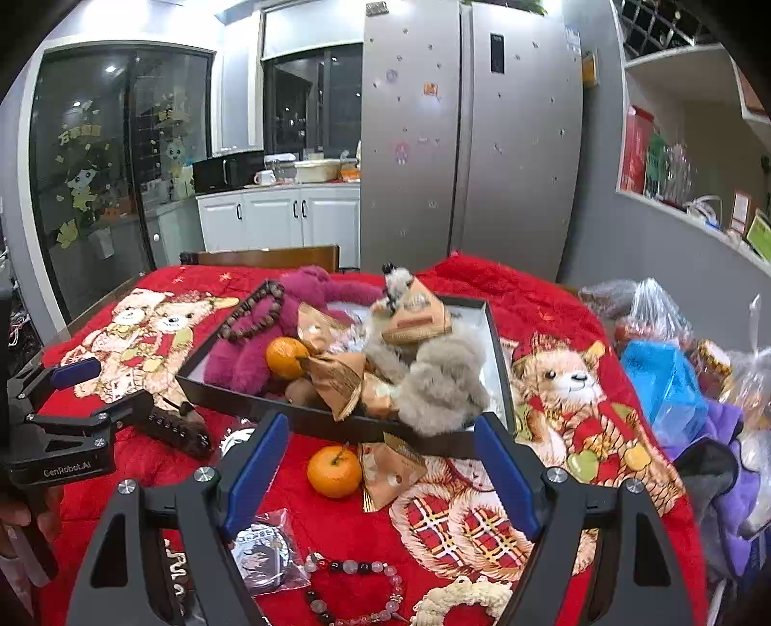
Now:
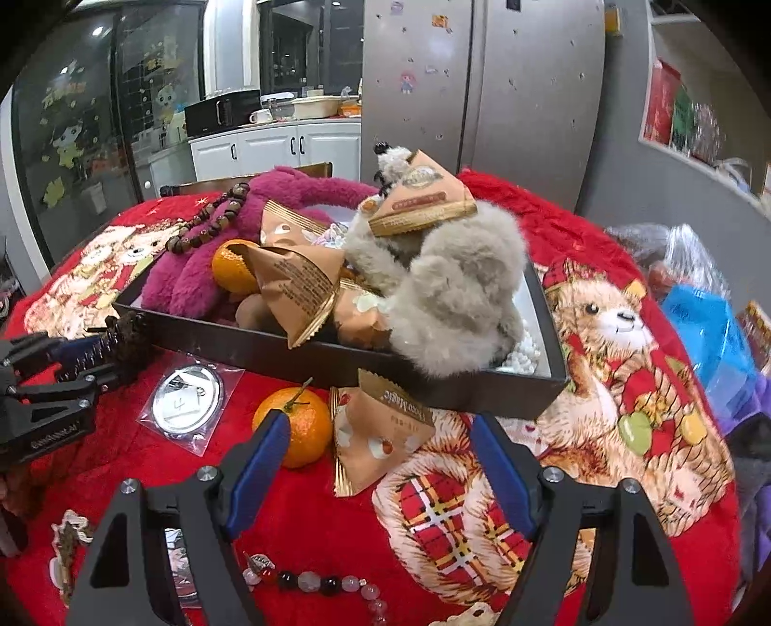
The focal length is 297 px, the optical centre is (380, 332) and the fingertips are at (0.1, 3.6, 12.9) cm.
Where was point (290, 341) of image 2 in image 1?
[335, 415]
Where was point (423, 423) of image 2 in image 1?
[419, 465]
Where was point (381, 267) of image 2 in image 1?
[391, 365]
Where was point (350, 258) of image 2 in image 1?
[370, 358]
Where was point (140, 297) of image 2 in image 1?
[200, 373]
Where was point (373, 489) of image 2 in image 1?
[389, 507]
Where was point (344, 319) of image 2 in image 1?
[369, 401]
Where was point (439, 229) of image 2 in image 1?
[427, 344]
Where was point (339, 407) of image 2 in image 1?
[365, 455]
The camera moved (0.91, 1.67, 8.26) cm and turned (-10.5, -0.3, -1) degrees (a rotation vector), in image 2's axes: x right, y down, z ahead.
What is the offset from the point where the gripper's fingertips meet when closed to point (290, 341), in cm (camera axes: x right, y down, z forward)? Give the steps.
In image 1: (335, 415)
Lens distortion: small
With the camera's turn undone = (335, 415) rotated by (10.5, 0.3, 1) degrees = (337, 358)
Parallax in x = 337 - 290 = 47 px
Pixels from centre = 337 - 380 = -43 px
Depth = (focal length * move right - pixels from centre * move ahead) / parallax = (297 * 0.91 - (-43) * 8.26) / 47 = (270.27 - (-355.18)) / 47 = 625.45 / 47 = 13.3 cm
Right of the camera = (x - centre x) * depth / focal length = (290 - 380) * 13.3 / 297 = -4.0 cm
Down from the camera = (y - centre y) * depth / focal length = (341 - 332) * 13.3 / 297 = 0.4 cm
Offset = (right, down, depth) - fingertips = (-4.0, 0.4, 13.3) - (0.1, 3.6, 12.9) = (-4.1, -3.2, 0.4) cm
Between the fingers? no
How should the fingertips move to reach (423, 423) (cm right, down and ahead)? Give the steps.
In image 1: (419, 465)
Lens distortion: too large to triangulate
Estimated depth ~ 13.7 cm
Right of the camera ~ 2.1 cm
Down from the camera ~ 4.4 cm
Offset = (right, down, depth) - fingertips = (2.1, 4.4, 13.7) - (0.1, 3.6, 12.9) = (2.0, 0.8, 0.8) cm
Between the fingers? maybe
